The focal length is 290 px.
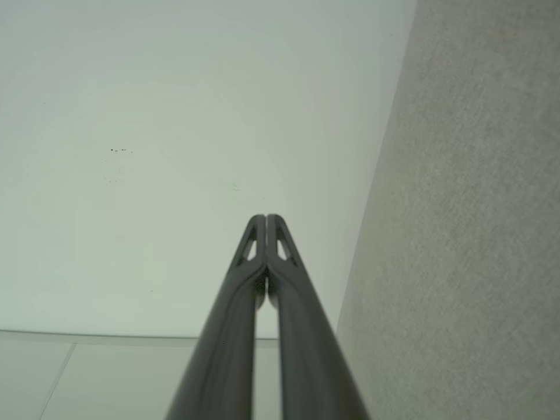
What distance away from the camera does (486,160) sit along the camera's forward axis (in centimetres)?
18.7

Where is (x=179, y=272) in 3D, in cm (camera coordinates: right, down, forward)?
(-26.5, 16.5, 75.0)

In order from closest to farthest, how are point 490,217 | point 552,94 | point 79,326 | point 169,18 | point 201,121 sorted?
point 552,94 → point 490,217 → point 169,18 → point 201,121 → point 79,326

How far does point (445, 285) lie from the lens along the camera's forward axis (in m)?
0.23

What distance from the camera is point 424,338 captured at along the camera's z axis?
0.838ft

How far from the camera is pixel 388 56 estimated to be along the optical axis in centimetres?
49.8

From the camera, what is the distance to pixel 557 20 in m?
0.14

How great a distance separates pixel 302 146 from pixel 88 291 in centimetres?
71.5

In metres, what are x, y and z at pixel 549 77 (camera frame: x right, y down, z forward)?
(0.135, -0.066, 0.143)

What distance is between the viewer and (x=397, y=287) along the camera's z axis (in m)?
0.31

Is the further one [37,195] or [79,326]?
[79,326]

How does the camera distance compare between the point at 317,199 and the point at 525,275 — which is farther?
the point at 317,199

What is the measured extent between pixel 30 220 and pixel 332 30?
0.80 meters

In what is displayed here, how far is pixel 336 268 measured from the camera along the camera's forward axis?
79.1cm

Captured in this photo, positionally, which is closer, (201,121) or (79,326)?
(201,121)

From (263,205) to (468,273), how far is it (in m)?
0.51

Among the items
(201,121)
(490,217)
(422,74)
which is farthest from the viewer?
(201,121)

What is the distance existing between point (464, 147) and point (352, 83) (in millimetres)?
369

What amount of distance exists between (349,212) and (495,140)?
0.51 m

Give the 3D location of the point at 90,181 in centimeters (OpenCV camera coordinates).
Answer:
(-42.0, -6.3, 60.8)

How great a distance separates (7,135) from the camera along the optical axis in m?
0.56

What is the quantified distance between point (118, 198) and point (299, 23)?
20.33 inches

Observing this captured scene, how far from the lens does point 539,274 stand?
0.494 feet
